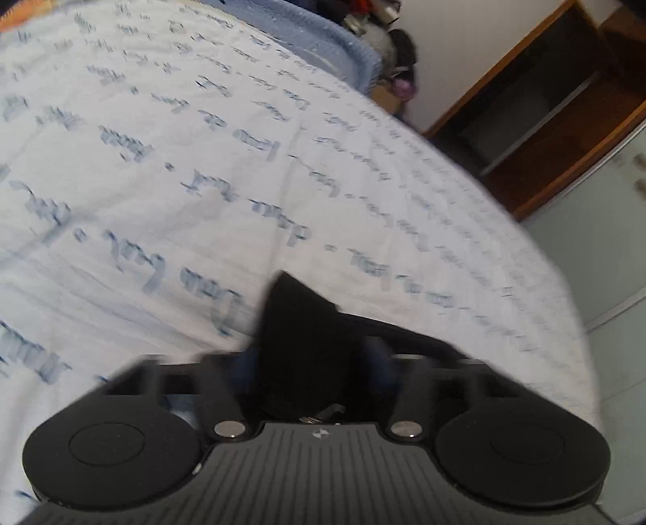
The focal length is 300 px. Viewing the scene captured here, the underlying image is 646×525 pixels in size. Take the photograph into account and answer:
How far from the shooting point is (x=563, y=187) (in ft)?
3.75

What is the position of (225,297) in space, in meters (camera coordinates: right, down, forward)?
(-0.052, 0.015, 0.161)

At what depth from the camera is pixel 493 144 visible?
9.902 feet

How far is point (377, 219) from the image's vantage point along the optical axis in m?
0.28

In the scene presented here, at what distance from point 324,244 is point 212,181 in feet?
0.31

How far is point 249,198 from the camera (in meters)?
0.20

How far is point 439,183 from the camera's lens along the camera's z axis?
42.8 centimetres

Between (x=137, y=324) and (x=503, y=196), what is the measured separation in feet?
7.94

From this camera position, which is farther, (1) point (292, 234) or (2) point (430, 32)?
(2) point (430, 32)

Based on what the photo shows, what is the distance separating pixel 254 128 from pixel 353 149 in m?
0.12

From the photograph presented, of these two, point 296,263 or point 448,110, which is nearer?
point 296,263

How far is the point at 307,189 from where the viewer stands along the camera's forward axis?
246mm

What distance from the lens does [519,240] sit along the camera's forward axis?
58.0 cm

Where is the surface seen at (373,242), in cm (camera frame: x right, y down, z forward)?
(4.8, -2.5, 25.9)

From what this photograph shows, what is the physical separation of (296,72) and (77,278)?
397 mm

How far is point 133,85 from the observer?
193 millimetres

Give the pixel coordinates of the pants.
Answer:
(299, 323)
